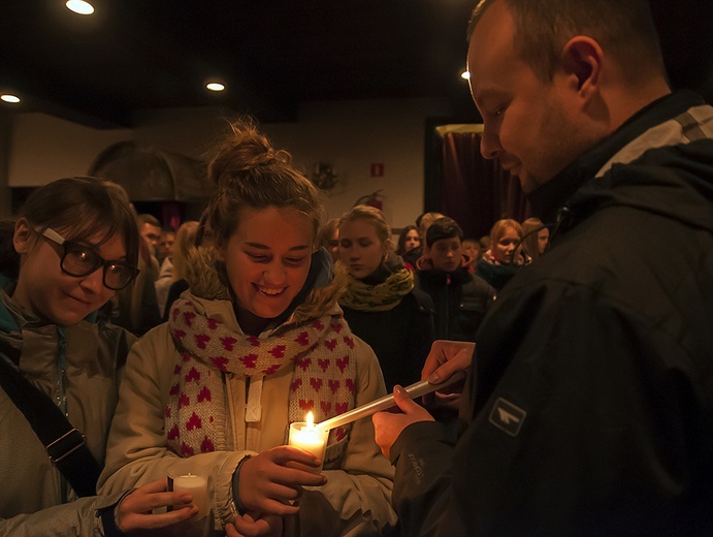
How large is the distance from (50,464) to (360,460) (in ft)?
2.53

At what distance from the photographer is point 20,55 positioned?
5.32m

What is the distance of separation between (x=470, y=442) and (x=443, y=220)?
3103 millimetres

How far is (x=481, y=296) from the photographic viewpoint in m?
3.87

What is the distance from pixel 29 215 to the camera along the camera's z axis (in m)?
1.44

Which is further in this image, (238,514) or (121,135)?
(121,135)

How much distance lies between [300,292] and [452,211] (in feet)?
18.6

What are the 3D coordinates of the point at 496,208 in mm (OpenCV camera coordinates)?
(1789, -770, 7047)

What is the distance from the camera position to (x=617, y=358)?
70 cm

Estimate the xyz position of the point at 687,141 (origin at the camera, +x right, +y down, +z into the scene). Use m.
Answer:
(0.48, -0.18, 0.80)

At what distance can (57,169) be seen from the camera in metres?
7.93

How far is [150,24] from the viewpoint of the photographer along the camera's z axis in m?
4.19

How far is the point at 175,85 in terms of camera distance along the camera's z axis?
6.21m

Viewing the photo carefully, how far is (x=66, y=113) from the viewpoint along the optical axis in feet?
22.5

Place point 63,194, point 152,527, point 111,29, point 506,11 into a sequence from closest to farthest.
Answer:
1. point 506,11
2. point 152,527
3. point 63,194
4. point 111,29

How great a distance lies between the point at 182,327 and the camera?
58.6 inches

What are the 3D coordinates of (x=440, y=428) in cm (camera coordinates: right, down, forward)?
(18, 34, 118)

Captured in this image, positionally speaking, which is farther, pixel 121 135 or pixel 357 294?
pixel 121 135

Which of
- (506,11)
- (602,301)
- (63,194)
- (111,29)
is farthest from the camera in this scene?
(111,29)

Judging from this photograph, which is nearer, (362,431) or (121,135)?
(362,431)

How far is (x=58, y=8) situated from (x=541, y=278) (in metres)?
4.75

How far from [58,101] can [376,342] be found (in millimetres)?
5304

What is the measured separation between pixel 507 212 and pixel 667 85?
244 inches
